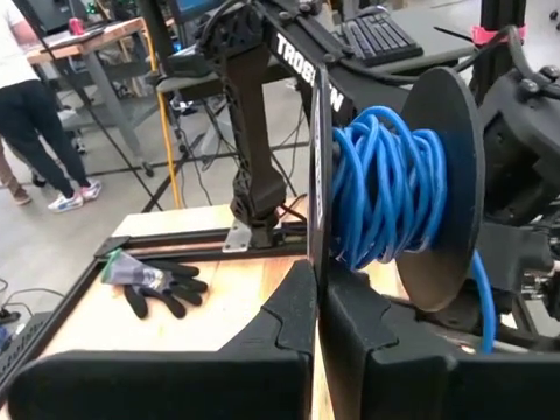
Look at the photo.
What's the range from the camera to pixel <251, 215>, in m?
~0.640 metres
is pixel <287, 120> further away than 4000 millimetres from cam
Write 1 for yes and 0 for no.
0
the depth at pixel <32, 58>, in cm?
~237.9 centimetres
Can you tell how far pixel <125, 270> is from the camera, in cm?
~70.5 centimetres
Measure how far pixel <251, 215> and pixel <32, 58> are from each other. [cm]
~250.4 centimetres
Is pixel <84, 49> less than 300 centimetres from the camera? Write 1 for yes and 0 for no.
1
